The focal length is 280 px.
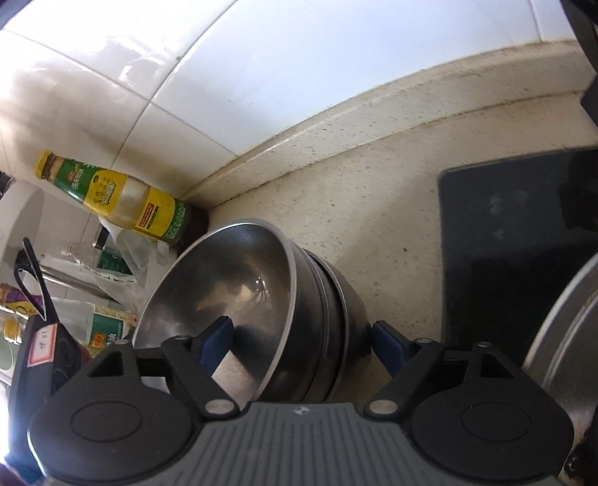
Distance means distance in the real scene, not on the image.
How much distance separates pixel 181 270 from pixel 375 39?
8.08 inches

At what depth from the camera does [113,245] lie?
462mm

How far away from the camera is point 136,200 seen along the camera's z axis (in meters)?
0.311

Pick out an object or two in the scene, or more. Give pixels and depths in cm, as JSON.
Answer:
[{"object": "top bowl", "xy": [232, 288], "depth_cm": 15.7}, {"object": "yellow-green bottle", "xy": [123, 202], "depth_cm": 29.9}, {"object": "black cooktop", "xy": [515, 239], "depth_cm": 12.4}]

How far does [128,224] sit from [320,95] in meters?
0.287

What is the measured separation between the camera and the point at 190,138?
0.918 ft

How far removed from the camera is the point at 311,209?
0.257m

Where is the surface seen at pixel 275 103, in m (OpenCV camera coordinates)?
(-0.024, -0.140, 0.224)

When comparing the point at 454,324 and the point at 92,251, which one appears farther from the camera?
the point at 92,251

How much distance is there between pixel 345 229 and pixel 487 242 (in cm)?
11.3

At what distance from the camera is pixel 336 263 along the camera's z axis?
216 mm

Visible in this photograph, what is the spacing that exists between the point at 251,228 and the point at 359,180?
0.428ft

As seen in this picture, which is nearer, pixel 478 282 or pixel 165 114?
pixel 478 282

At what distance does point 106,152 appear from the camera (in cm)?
30.4

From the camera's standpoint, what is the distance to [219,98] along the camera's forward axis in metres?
0.221

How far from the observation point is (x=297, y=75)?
0.192 m

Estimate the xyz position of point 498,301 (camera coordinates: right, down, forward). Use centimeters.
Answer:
(10.6, 2.3, 12.2)
